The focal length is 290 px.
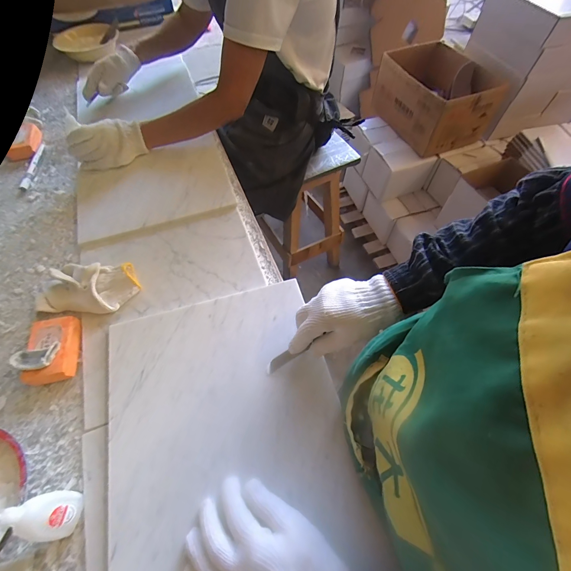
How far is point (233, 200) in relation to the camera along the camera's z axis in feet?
1.954

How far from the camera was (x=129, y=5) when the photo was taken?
908mm

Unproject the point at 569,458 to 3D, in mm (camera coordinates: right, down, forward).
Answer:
(133, 81, 138)

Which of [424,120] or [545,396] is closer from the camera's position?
[545,396]

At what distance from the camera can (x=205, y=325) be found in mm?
454

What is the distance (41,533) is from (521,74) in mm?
1608

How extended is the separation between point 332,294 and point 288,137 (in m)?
0.560

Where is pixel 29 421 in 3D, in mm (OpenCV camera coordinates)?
(-357, 189, 411)

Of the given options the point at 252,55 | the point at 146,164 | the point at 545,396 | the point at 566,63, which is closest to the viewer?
the point at 545,396

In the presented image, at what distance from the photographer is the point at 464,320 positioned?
0.669ft

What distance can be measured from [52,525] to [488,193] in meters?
1.425

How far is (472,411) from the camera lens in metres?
0.175

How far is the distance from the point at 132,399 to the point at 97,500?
0.116m

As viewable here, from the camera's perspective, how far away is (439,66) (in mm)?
1179

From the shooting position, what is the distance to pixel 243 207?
605 mm

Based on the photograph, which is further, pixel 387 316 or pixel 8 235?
pixel 8 235

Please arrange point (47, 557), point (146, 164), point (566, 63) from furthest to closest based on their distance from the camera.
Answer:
point (566, 63)
point (146, 164)
point (47, 557)

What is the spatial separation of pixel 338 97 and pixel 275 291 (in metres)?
1.602

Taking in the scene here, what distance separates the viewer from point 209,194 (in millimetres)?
601

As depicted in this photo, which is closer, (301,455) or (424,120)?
(301,455)

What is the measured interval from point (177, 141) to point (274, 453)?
64.2cm

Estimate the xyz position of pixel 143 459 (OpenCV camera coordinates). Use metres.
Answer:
(-0.179, 0.219, 0.371)

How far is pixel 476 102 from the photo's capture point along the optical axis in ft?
3.409
